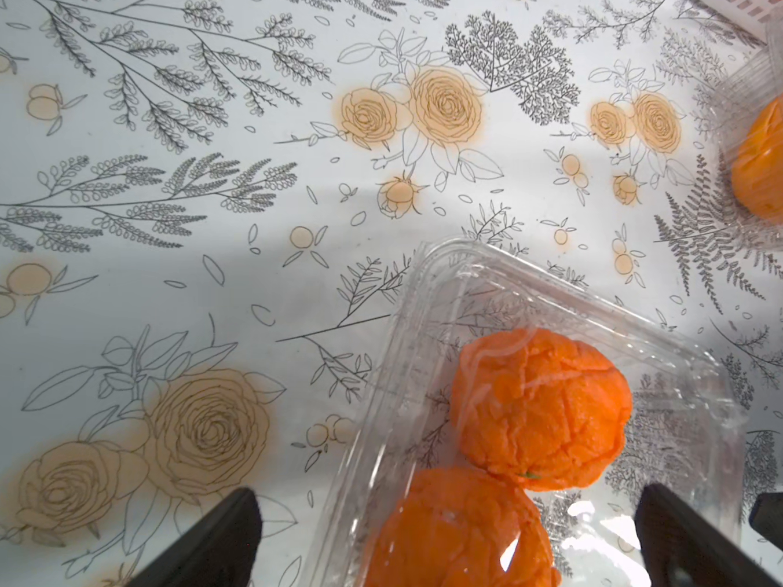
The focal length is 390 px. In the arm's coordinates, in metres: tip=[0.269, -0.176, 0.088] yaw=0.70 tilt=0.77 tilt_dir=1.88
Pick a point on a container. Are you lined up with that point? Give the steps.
Container: pixel (478, 292)
Spot straight below the gripper: (382, 452)
Error right in the image ≈ 0.045 m
Error up in the image ≈ 0.066 m
Image right, in the arm's axes = (cos(yaw), sin(yaw)) = (cos(0.70), sin(0.70)) = (0.765, 0.644)
Image up, in the arm's axes = (-sin(yaw), cos(yaw)) = (-0.644, 0.765)
Move = error right × image right + error up × image up = 0.045 × (0.765, 0.644) + 0.066 × (-0.644, 0.765) = (-0.008, 0.079) m
New position = tip + move = (0.269, -0.176) + (-0.008, 0.079) = (0.261, -0.097) m
Distance to move = √((-0.008)² + 0.079²) = 0.079 m
Lined up (within 0.02 m)? 0.079 ≥ 0.02, so no
